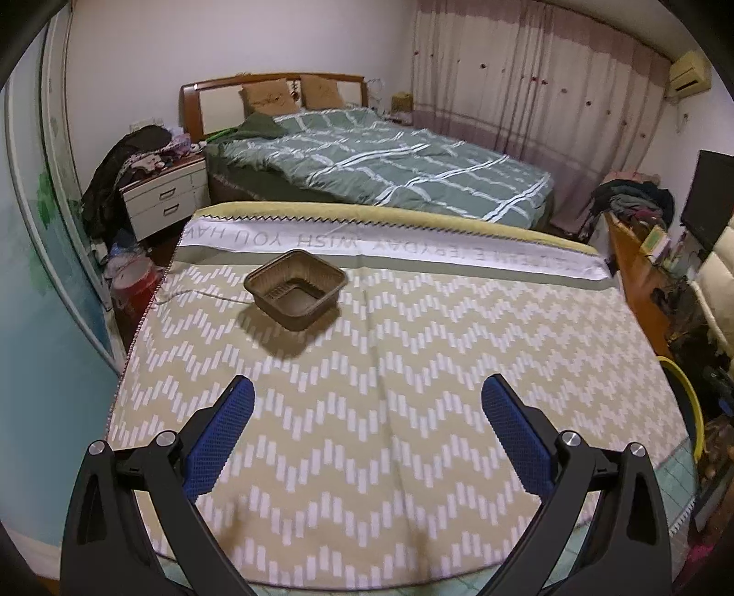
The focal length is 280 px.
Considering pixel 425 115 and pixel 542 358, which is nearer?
pixel 542 358

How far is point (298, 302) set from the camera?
238 millimetres

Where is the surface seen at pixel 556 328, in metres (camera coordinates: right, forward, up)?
(0.209, 0.253, -0.029)

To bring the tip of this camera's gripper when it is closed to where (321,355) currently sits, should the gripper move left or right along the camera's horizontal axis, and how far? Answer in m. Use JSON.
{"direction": "left", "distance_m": 0.032}

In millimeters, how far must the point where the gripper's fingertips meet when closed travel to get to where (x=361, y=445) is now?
62

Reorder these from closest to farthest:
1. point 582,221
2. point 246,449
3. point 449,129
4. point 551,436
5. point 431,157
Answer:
point 551,436
point 246,449
point 431,157
point 582,221
point 449,129

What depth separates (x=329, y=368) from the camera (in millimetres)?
198

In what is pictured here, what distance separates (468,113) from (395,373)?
3324mm

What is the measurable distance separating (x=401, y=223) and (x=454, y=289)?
11.0 cm

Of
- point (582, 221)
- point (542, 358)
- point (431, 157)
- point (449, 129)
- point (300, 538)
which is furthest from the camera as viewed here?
point (449, 129)

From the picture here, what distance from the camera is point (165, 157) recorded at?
4.174 feet

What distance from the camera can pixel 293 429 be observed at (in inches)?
6.35

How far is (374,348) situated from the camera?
21.5cm

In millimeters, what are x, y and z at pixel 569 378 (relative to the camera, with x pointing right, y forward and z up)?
(193, 207, -72)

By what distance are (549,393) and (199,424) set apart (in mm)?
247

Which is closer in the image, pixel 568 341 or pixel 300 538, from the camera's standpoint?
pixel 300 538

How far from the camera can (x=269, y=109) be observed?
1667 millimetres

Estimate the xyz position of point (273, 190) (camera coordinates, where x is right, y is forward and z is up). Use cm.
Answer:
(-40.7, 115.2, 50.0)

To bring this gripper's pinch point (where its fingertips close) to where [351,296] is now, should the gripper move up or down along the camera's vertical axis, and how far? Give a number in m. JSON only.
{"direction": "up", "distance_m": 0.039}

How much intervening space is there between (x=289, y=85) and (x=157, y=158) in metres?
1.314

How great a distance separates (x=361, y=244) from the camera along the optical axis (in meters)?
0.313

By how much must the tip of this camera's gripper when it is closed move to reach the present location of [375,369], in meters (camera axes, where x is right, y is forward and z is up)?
(0.009, 0.071, -0.014)

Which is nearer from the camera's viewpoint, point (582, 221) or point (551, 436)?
point (551, 436)

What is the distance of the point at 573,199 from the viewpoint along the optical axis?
2.146 m

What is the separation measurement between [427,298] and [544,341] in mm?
130

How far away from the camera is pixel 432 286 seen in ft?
0.911

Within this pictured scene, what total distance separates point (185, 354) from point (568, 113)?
3285mm
